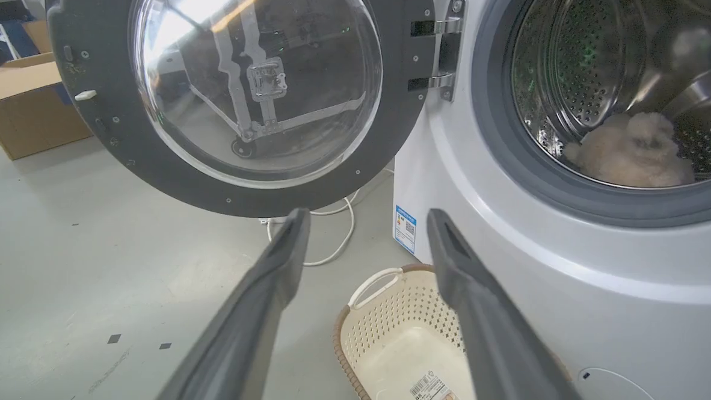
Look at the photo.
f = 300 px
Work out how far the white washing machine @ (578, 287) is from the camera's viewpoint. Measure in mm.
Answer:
375 mm.
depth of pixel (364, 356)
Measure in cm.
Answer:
52.8 cm.
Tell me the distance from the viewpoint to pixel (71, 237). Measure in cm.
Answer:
86.8 cm.
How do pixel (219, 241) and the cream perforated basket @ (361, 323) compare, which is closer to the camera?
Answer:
The cream perforated basket @ (361, 323).
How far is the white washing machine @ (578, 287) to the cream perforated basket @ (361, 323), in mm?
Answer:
321 mm.
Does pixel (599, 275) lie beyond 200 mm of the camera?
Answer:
Yes.
